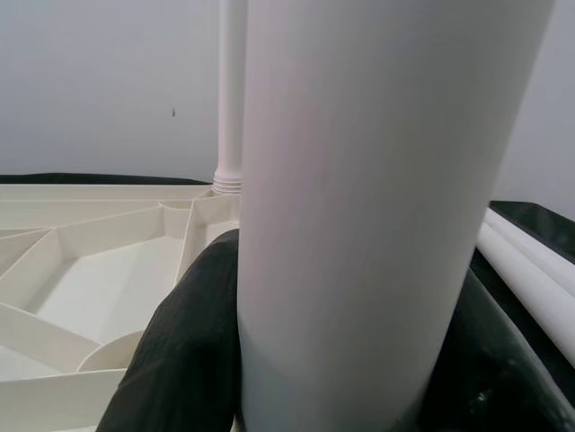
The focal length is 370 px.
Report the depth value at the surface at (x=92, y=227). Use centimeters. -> approximately 33.7 cm
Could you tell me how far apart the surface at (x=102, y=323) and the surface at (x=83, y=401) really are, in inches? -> approximately 3.3 in
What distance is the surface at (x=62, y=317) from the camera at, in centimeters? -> approximately 23.7 cm
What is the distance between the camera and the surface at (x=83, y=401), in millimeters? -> approximately 156 mm
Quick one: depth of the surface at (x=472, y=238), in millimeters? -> approximately 63 mm
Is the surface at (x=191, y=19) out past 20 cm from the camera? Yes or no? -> yes
